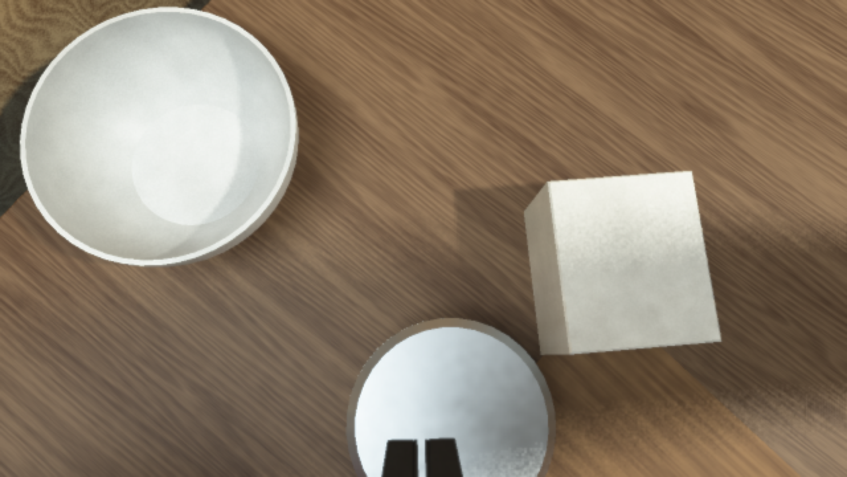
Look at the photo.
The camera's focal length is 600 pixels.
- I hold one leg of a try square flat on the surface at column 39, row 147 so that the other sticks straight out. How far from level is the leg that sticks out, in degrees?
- around 7°
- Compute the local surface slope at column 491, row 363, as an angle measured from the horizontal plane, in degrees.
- around 0°
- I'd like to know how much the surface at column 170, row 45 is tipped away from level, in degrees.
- around 65°
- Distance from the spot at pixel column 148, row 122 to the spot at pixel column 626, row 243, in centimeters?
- around 23 cm
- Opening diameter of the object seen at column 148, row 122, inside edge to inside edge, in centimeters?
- around 11 cm
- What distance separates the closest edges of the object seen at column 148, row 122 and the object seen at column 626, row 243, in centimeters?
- around 10 cm
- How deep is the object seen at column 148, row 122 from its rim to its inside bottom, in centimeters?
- around 4 cm
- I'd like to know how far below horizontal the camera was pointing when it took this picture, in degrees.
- around 79°
